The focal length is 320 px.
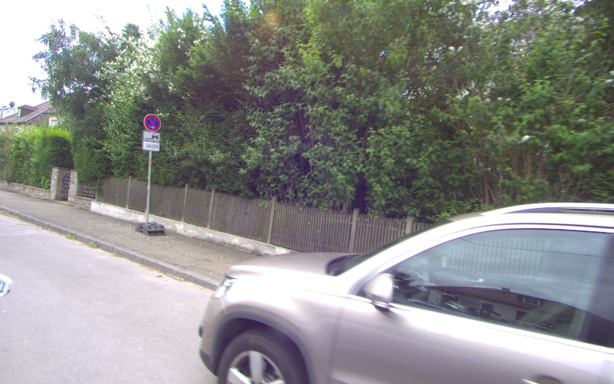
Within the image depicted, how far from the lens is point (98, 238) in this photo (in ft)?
22.7

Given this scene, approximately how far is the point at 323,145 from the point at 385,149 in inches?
53.9

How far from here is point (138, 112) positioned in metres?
9.26

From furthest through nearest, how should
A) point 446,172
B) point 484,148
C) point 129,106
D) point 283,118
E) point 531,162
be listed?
point 129,106
point 283,118
point 446,172
point 484,148
point 531,162

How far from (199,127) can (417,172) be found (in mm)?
5128

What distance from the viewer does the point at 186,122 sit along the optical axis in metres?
7.79

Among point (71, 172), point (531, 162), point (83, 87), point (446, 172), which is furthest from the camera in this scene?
point (71, 172)

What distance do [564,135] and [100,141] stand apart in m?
11.8

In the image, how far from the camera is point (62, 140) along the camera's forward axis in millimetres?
12401

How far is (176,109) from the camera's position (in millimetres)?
8213

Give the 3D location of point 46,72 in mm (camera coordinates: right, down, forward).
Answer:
(-8198, -3863, 9873)

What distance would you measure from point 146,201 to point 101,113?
391cm

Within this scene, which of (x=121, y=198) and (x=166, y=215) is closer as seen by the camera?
(x=166, y=215)

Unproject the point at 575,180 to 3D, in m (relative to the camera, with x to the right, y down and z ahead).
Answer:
(3.60, -0.26, 4.25)

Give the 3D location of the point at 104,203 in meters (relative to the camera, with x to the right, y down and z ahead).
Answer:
(-6.67, 0.10, 10.34)

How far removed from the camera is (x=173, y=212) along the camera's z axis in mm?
8497

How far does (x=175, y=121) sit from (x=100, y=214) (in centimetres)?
434

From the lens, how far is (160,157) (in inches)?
332

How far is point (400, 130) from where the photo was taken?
5.10m

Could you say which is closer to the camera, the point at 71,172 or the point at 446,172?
the point at 446,172

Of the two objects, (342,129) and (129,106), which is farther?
(129,106)

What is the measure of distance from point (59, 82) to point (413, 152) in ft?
37.8

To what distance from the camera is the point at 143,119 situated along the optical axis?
356 inches
